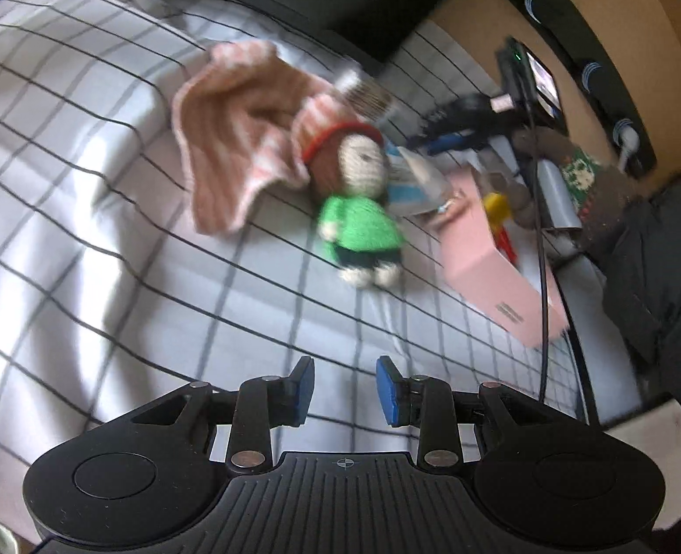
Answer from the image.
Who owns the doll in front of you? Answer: I can't tell who owns the doll from this photo.
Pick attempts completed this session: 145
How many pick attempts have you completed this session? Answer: 145 pick attempts
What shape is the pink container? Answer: It is a rectangular box.
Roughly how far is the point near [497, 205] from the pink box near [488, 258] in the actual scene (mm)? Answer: 94 mm
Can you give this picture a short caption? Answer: Knitted doll on checked cloth
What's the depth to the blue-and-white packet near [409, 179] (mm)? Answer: 308 mm
